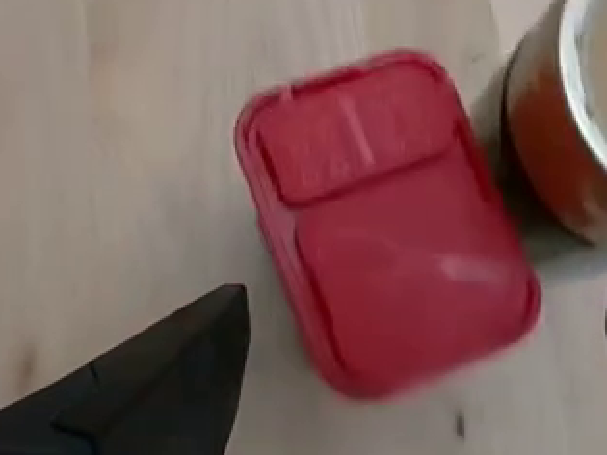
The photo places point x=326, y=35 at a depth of 21.6 cm.
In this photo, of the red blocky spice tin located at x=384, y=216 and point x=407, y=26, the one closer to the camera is the red blocky spice tin located at x=384, y=216.
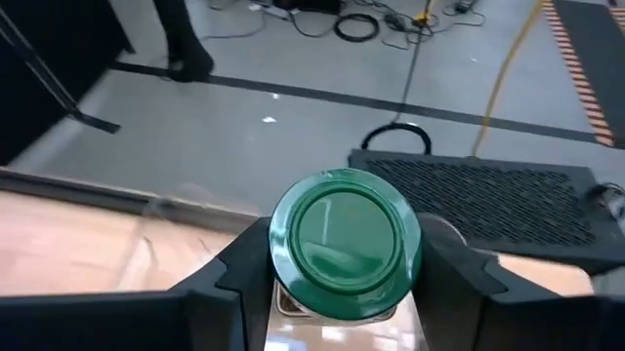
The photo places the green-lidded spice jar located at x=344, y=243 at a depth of 8.2 cm.
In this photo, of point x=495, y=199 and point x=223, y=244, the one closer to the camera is point x=223, y=244.
